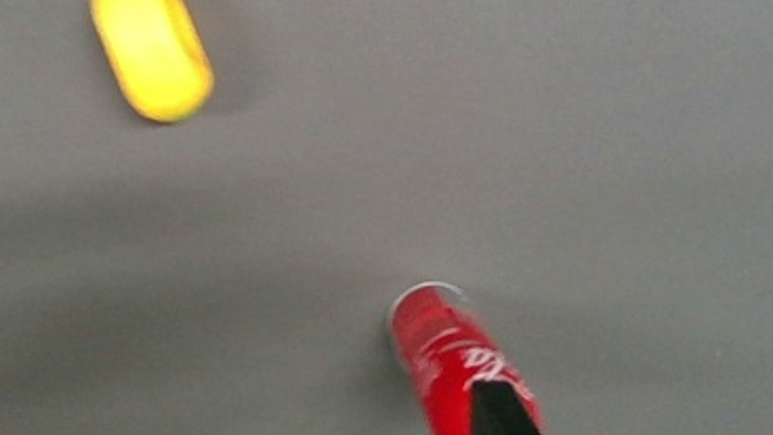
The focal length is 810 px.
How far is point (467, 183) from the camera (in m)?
0.477
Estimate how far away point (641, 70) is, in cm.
47.1
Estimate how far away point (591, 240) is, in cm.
49.3
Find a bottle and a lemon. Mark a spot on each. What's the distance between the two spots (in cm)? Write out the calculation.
Bottle: at (450, 375), depth ~ 39.4 cm
Lemon: at (150, 43), depth ~ 38.6 cm
Difference in the image plane ~ 21.7 cm
Depth difference = 39.4 - 38.6 = 0.8 cm
Total distance = sqrt(difference in the image plane**2 + depth difference**2) = sqrt(21.7**2 + 0.8**2) = 21.7 cm
